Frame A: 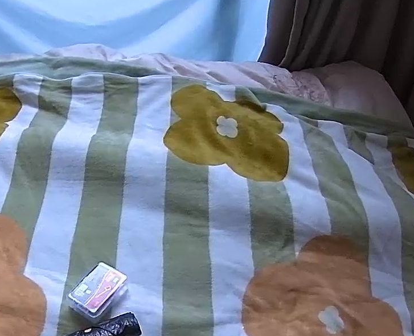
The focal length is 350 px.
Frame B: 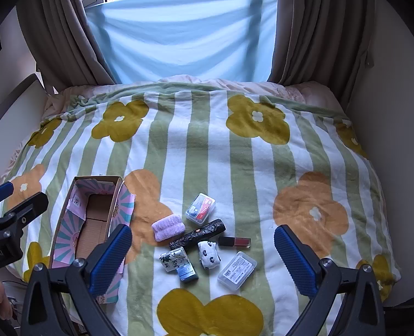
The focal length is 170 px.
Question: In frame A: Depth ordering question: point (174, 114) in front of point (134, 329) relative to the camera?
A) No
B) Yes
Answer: A

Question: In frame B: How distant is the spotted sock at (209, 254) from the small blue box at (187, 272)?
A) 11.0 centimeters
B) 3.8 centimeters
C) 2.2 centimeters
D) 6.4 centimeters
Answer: D

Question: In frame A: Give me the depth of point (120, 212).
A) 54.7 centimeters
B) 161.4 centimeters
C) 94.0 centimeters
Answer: A

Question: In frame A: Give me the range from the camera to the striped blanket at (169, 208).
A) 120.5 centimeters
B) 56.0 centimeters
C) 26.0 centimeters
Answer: B

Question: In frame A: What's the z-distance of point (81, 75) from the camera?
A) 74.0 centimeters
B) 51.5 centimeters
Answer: A

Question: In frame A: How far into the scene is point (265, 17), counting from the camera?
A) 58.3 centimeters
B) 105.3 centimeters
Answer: B

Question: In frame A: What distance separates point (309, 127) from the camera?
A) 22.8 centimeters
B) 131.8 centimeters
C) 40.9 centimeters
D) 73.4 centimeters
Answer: D

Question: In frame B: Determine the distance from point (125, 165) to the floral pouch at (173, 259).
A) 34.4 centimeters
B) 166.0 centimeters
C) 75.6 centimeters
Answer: A

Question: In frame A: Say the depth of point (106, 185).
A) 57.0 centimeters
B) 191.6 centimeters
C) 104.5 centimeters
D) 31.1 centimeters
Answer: A

